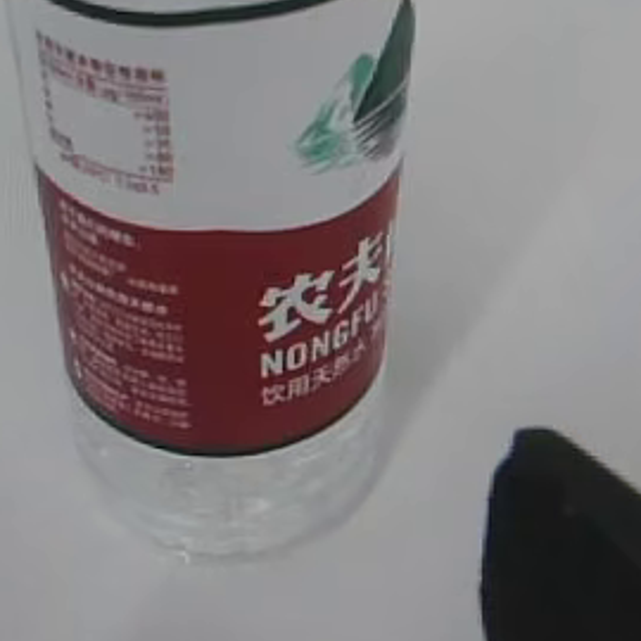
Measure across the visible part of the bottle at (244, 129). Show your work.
Real size ≈ 5.7 cm
Edges: (27, 129), (402, 129)
Size in the image = 402 - 27 = 375 px
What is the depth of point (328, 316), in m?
0.19
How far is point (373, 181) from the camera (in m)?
0.18
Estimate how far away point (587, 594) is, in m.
0.09
